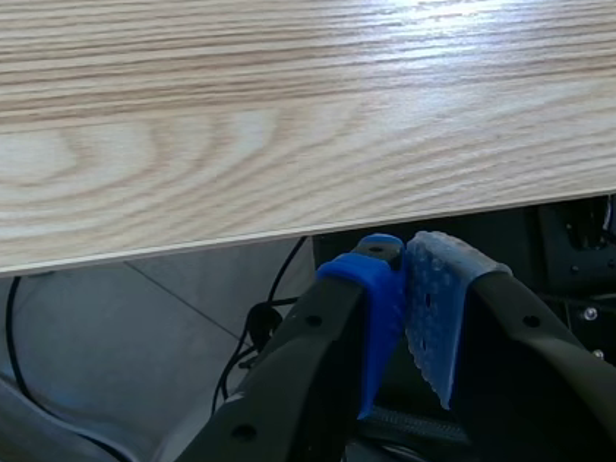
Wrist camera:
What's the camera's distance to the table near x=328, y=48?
16.3 centimeters
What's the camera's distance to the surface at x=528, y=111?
16.7 centimeters
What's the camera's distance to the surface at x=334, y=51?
16.3 centimeters
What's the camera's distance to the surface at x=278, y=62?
16.1 centimeters
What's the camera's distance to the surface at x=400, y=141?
16.3 centimeters
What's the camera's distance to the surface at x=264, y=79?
16.1 centimeters
